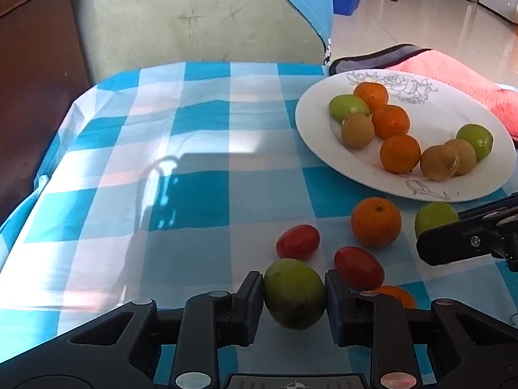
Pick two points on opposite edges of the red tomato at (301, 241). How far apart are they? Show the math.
Actual span ≈ 2.4 cm
Edge pixels: (278, 239), (319, 244)
Span in the image = √((319 − 278)² + (244 − 239)²) = 41 px
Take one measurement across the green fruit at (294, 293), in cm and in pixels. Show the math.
Actual span ≈ 3.0 cm
Edge pixels: (294, 259), (294, 329)
Span in the image = 329 − 259 = 70 px
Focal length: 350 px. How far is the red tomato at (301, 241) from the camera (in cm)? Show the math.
Depth = focal length × actual span ÷ span in the image = 350 × 2.4 ÷ 41 = 20.5 cm
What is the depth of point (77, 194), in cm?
24.5
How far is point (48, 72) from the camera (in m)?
0.273
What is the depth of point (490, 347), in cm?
6.6
